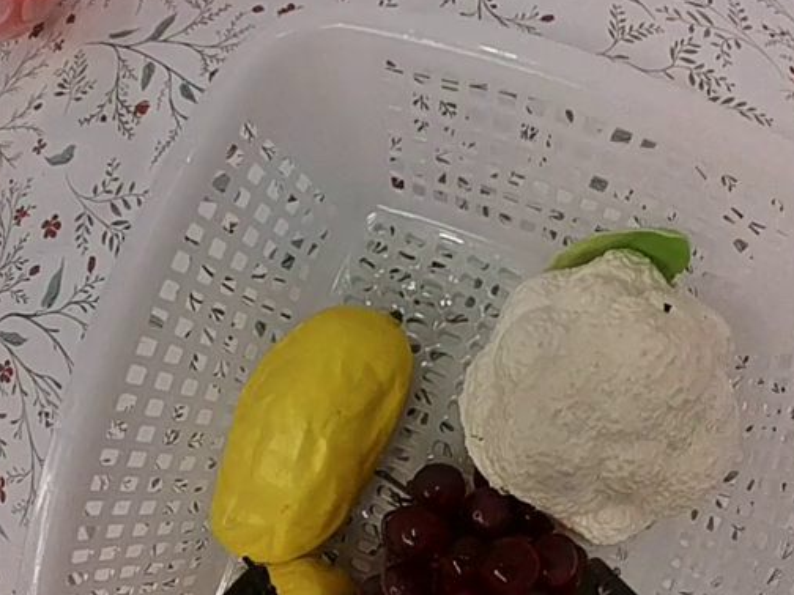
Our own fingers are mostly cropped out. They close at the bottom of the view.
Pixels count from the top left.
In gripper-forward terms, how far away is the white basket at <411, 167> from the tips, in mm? 169 mm or so.
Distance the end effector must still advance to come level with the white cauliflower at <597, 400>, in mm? 67 mm from the fingertips.
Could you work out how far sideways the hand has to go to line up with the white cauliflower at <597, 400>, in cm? Approximately 5.4 cm to the right.
